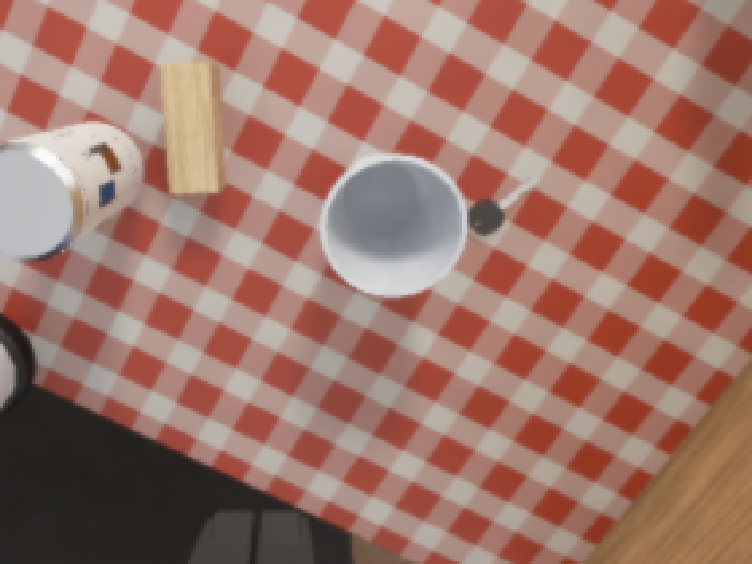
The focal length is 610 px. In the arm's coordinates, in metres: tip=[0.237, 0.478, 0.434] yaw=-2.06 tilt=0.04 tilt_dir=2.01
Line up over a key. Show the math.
Key: pixel (492, 210)
Going straight down, the gripper lands at: (309, 184)
Offset right in the image ~ 0.133 m
Offset up in the image ~ -0.018 m
Image right, in the arm's axes = (cos(yaw), sin(yaw)) = (cos(-2.06), sin(-2.06)) = (-0.470, -0.883)
Image up, in the arm's axes = (-sin(yaw), cos(yaw)) = (0.883, -0.470)
Move = offset right * image right + offset up * image up = 0.133 * (-0.470, -0.883) + (-0.018) * (0.883, -0.470) = (-0.078, -0.109) m
Target = tip + move = (0.237, 0.478) + (-0.078, -0.109) = (0.159, 0.369) m
Length of the move = sqrt((-0.078)**2 + (-0.109)**2) = 0.134 m
Lined up before moving (within 0.02 m)? 0.134 >= 0.02, so no
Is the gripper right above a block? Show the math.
Block: pixel (194, 127)
Going straight down, the gripper lands at: (309, 184)
Offset right in the image ~ -0.074 m
Offset up in the image ~ 0.045 m
Image right, in the arm's axes = (cos(yaw), sin(yaw)) = (cos(-2.06), sin(-2.06)) = (-0.470, -0.883)
Image up, in the arm's axes = (-sin(yaw), cos(yaw)) = (0.883, -0.470)
Move = offset right * image right + offset up * image up = -0.074 * (-0.470, -0.883) + 0.045 * (0.883, -0.470) = (0.075, 0.044) m
Target = tip + move = (0.237, 0.478) + (0.075, 0.044) = (0.312, 0.522) m
Length of the move = sqrt(0.075**2 + 0.044**2) = 0.087 m
Lined up (within 0.02 m)? 0.087 >= 0.02, so no
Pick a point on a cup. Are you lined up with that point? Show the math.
Cup: pixel (393, 224)
Going straight down, the gripper lands at: (309, 184)
Offset right in the image ~ 0.062 m
Offset up in the image ~ -0.028 m
Image right, in the arm's axes = (cos(yaw), sin(yaw)) = (cos(-2.06), sin(-2.06)) = (-0.470, -0.883)
Image up, in the arm's axes = (-sin(yaw), cos(yaw)) = (0.883, -0.470)
Move = offset right * image right + offset up * image up = 0.062 * (-0.470, -0.883) + (-0.028) * (0.883, -0.470) = (-0.054, -0.042) m
Target = tip + move = (0.237, 0.478) + (-0.054, -0.042) = (0.183, 0.436) m
Length of the move = sqrt((-0.054)**2 + (-0.042)**2) = 0.068 m
Lined up (within 0.02 m)? 0.068 >= 0.02, so no
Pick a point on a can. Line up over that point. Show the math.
Can: pixel (49, 189)
Going straight down, the gripper lands at: (309, 184)
Offset right in the image ~ -0.133 m
Offset up in the image ~ 0.021 m
Image right, in the arm's axes = (cos(yaw), sin(yaw)) = (cos(-2.06), sin(-2.06)) = (-0.470, -0.883)
Image up, in the arm's axes = (-sin(yaw), cos(yaw)) = (0.883, -0.470)
Move = offset right * image right + offset up * image up = -0.133 * (-0.470, -0.883) + 0.021 * (0.883, -0.470) = (0.081, 0.108) m
Target = tip + move = (0.237, 0.478) + (0.081, 0.108) = (0.318, 0.586) m
Length of the move = sqrt(0.081**2 + 0.108**2) = 0.135 m
Lined up before moving (within 0.02 m)? 0.135 >= 0.02, so no
